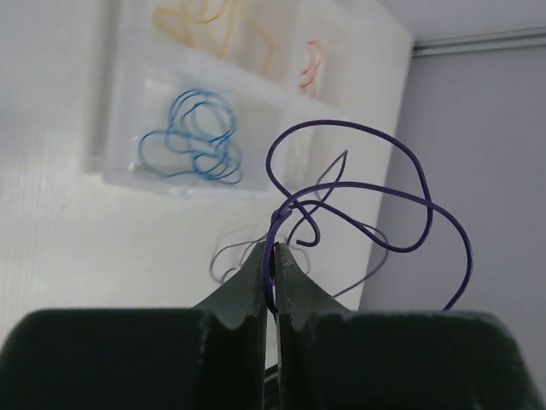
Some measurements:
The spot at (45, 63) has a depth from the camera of 27.7 centimeters.
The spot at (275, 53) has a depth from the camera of 39.1 centimeters.
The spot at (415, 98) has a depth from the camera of 80.2 centimeters.
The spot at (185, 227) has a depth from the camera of 41.6 centimeters.
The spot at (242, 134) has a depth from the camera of 42.1 centimeters.
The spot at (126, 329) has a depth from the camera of 3.2 centimeters.
